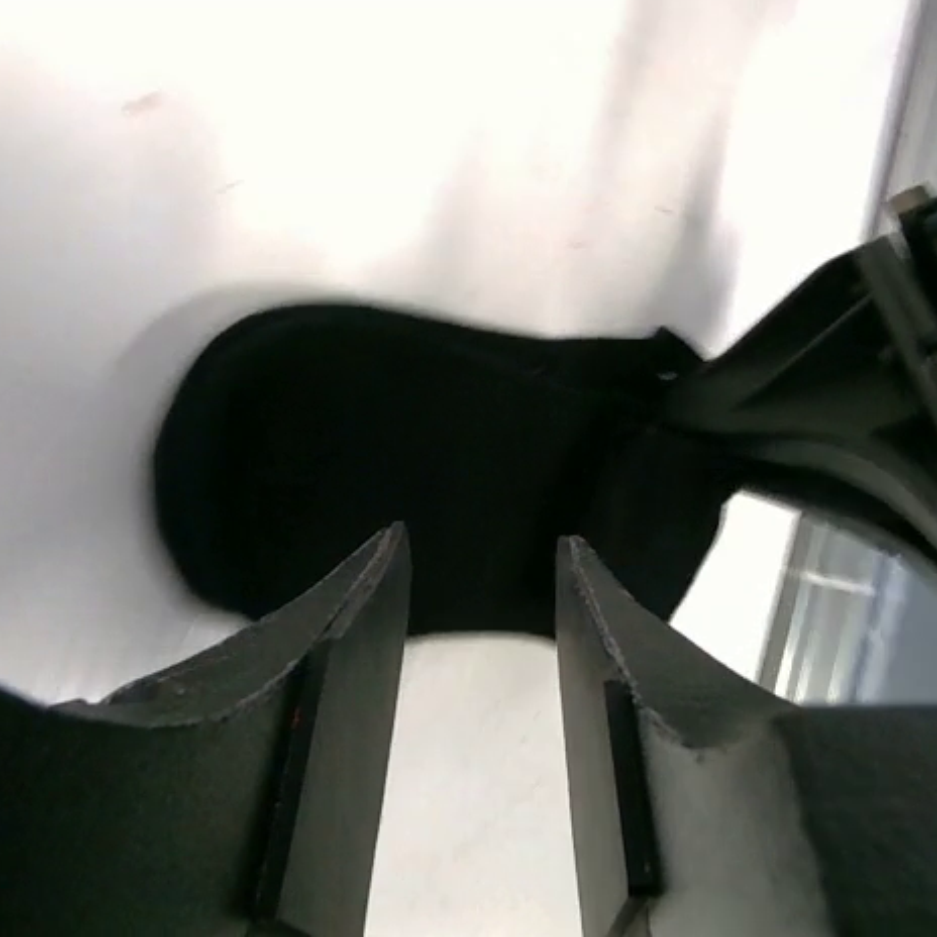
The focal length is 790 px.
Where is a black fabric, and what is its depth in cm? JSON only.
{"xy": [326, 423], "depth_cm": 19.5}
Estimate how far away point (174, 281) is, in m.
0.172
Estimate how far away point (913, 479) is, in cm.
16.5
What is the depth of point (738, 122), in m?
0.288
